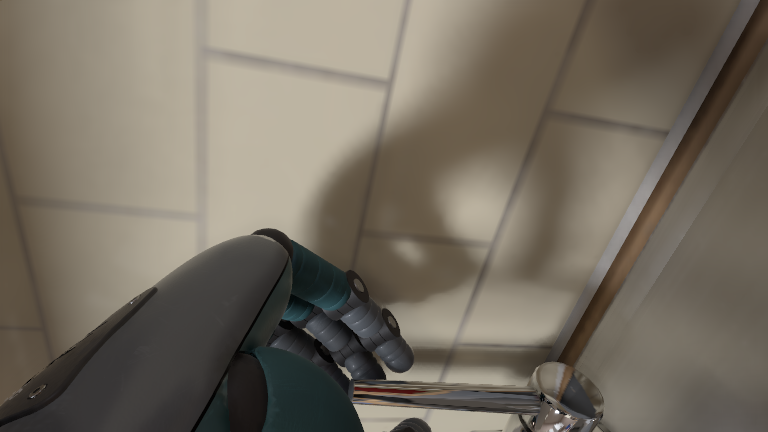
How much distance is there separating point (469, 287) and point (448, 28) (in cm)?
14.0

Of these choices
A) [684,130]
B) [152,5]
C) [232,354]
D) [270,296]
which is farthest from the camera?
[684,130]

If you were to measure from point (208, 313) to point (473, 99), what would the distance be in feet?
0.469

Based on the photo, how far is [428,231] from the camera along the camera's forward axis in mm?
220

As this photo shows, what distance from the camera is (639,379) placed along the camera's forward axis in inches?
8.75

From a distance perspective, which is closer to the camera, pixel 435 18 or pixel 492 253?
pixel 435 18

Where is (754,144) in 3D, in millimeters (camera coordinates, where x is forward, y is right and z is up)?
(179, 157, 30)

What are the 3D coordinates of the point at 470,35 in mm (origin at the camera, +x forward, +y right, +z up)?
(174, 36, 74)

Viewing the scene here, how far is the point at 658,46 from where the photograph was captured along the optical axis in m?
0.188

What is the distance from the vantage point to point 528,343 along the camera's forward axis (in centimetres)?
27.7

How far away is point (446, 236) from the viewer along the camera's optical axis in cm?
22.3

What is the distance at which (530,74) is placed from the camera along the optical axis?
0.186m

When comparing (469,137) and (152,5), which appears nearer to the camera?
(152,5)

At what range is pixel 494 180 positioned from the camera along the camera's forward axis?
0.210 metres

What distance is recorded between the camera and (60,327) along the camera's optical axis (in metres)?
0.216

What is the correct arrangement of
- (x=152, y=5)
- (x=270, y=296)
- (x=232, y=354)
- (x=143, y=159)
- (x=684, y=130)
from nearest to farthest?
(x=232, y=354)
(x=270, y=296)
(x=152, y=5)
(x=143, y=159)
(x=684, y=130)

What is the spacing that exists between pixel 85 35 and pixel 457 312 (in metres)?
0.220

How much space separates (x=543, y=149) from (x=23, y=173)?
230 millimetres

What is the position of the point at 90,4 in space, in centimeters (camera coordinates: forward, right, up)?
(14.9, -10.4, 7.5)

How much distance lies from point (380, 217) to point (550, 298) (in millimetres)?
124

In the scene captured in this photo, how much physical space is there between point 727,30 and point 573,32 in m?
0.074

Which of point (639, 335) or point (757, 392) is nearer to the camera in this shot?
point (757, 392)

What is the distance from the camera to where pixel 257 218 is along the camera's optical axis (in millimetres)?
202
